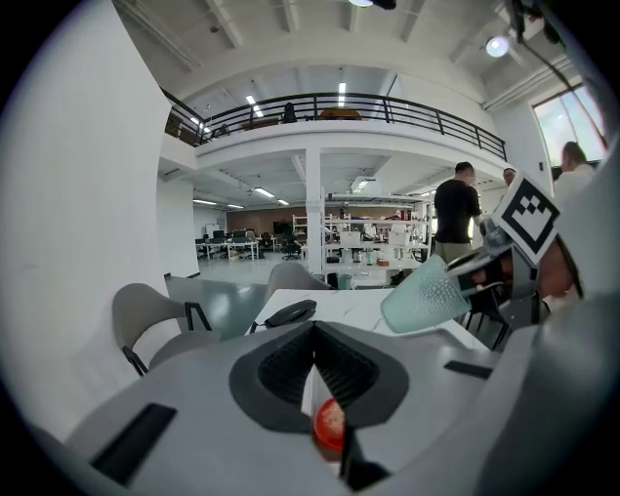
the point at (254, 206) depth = 18 feet.
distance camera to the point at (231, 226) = 19 feet.
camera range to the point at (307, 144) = 7 feet.
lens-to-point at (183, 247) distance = 11 feet.
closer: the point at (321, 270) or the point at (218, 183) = The point at (321, 270).
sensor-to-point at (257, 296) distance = 8 feet.
